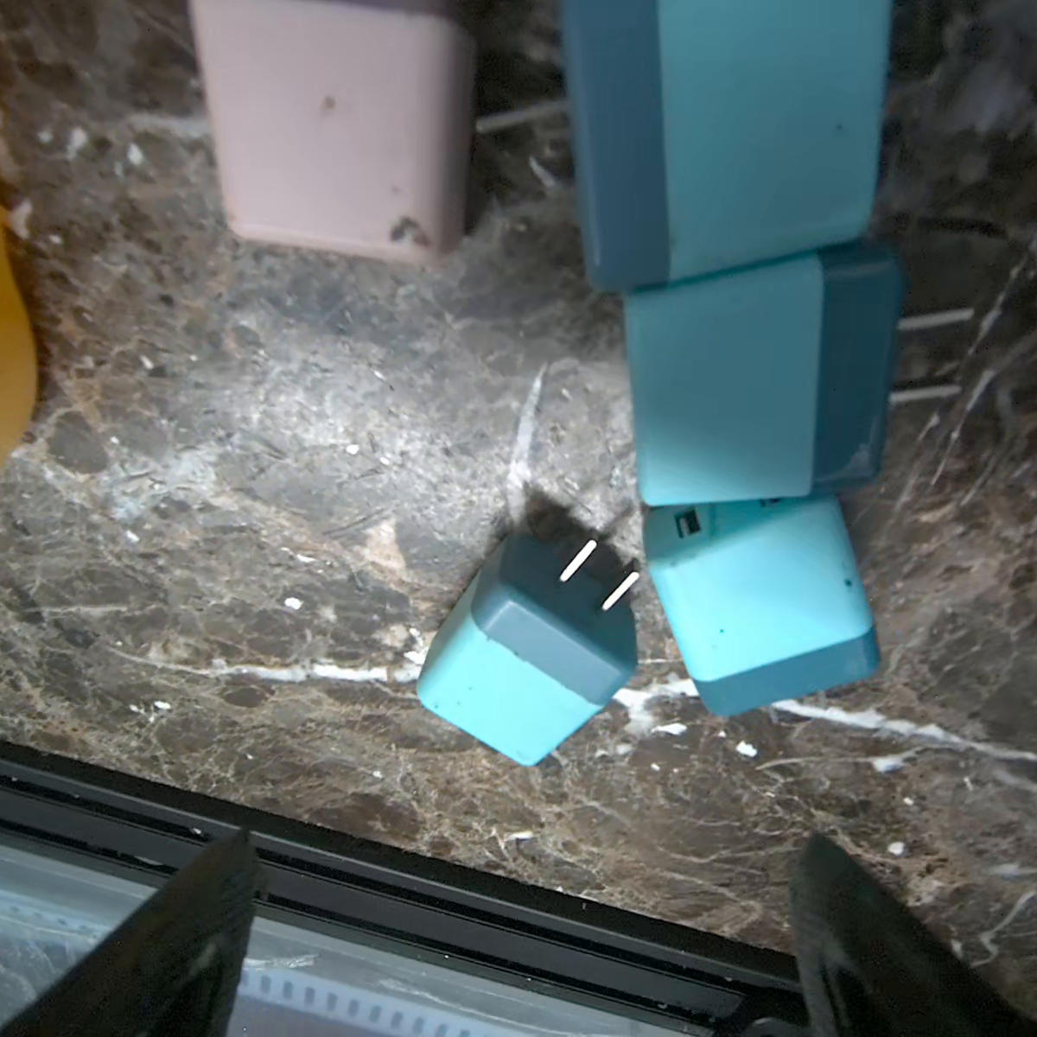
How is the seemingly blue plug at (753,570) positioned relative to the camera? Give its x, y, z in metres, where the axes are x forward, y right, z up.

(0.123, 0.050, -0.009)

